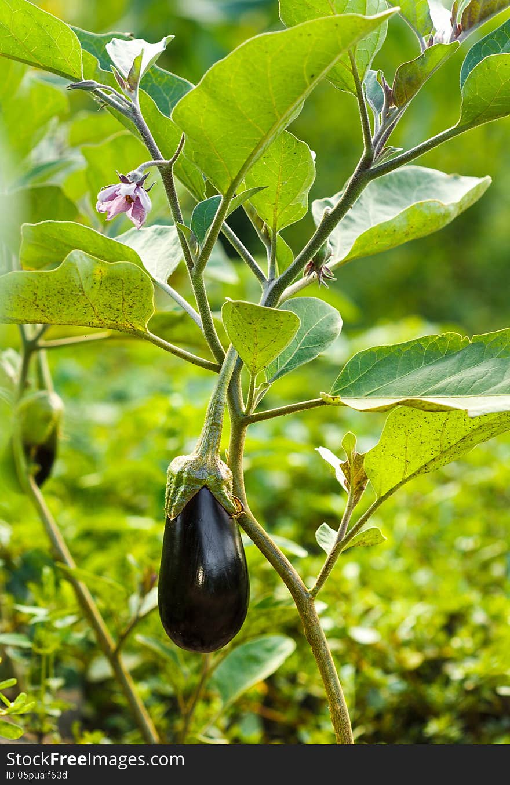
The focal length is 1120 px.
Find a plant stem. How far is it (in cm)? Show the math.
Pixel: (294, 590)
Edges: (233, 421), (353, 741)
Size in pixels = √((353 − 233)² + (741 − 421)²) = 342 px
True size ≈ 28.2 cm
Distance from the camera = focal length × true size / size in pixels = 1120 × 28.2 / 342 = 92.4 cm
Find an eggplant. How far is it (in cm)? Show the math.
Pixel: (203, 577)
Edges: (203, 487), (203, 652)
Size in pixels = 652 − 487 = 165 px
True size ≈ 13.2 cm
Distance from the camera = focal length × true size / size in pixels = 1120 × 13.2 / 165 = 89.6 cm
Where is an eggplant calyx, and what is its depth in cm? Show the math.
Pixel: (199, 479)
Edges: (167, 480), (232, 486)
Size in pixels = √((232 − 167)² + (486 − 480)²) = 65 px
True size ≈ 5.2 cm
Distance from the camera = focal length × true size / size in pixels = 1120 × 5.2 / 65 = 89.6 cm
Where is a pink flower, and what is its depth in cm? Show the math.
Pixel: (126, 200)
Edges: (97, 197), (150, 203)
Size in pixels = √((150 − 97)² + (203 − 197)²) = 53 px
True size ≈ 4.4 cm
Distance from the camera = focal length × true size / size in pixels = 1120 × 4.4 / 53 = 93.0 cm
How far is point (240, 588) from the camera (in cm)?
91.1
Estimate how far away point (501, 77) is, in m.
0.890
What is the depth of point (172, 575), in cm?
90.4
